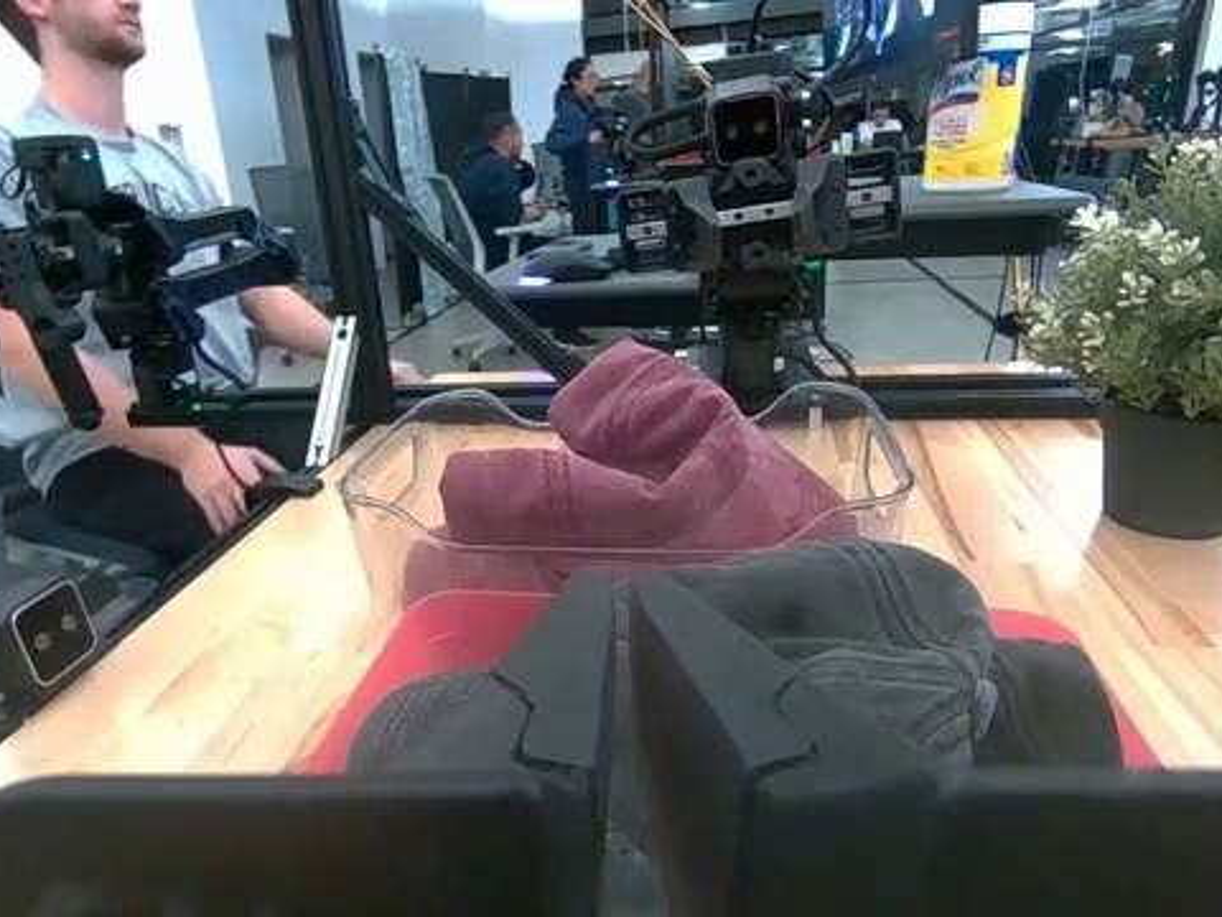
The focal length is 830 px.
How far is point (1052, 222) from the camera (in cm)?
90.3
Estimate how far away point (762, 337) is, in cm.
68.7
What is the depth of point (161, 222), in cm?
74.2
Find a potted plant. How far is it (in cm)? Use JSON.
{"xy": [1197, 319], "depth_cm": 40.7}
